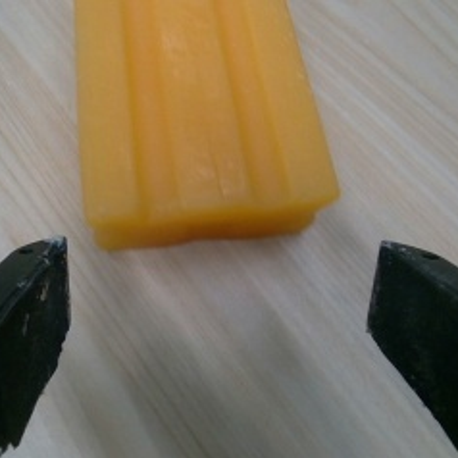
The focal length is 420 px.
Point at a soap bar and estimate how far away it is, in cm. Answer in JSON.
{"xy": [204, 162], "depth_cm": 12.2}
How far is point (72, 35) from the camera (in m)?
0.168
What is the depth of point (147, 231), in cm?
12.3
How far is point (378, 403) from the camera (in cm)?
13.0
